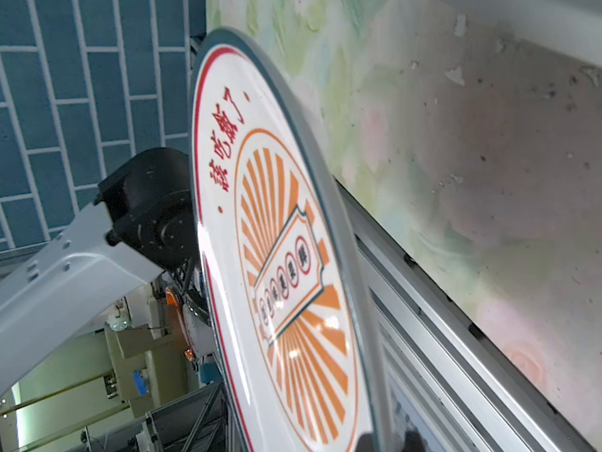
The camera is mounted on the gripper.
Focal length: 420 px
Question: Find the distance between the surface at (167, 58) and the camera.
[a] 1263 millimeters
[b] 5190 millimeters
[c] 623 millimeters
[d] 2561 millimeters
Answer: c

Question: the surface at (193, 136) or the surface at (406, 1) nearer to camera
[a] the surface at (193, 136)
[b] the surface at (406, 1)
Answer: a

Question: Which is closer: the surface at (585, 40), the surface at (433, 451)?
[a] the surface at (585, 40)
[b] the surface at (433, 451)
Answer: a

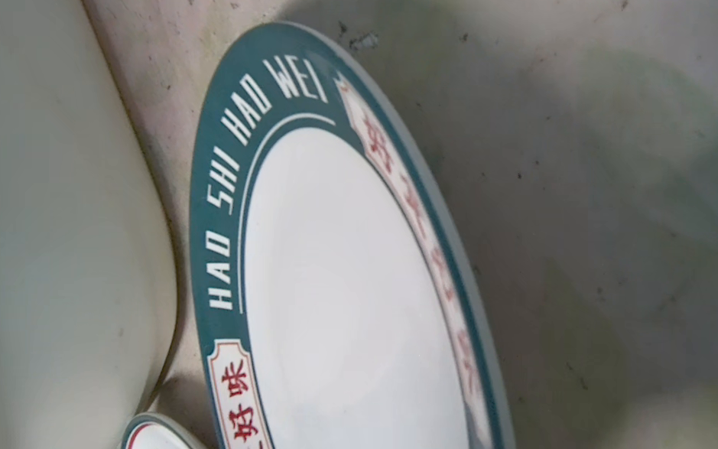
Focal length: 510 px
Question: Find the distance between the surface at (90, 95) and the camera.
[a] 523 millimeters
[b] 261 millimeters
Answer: b

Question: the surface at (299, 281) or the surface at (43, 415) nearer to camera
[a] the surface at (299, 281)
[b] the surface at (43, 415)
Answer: a

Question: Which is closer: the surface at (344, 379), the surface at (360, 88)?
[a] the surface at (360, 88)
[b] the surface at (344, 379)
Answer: a

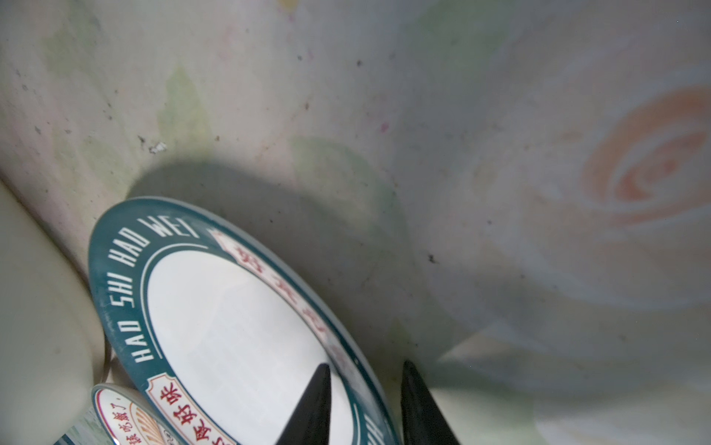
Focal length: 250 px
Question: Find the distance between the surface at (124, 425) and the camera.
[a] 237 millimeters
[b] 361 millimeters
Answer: a

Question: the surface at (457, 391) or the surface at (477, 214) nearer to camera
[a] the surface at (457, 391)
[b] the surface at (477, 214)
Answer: b

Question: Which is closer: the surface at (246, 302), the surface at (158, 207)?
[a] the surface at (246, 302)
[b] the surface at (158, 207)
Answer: b

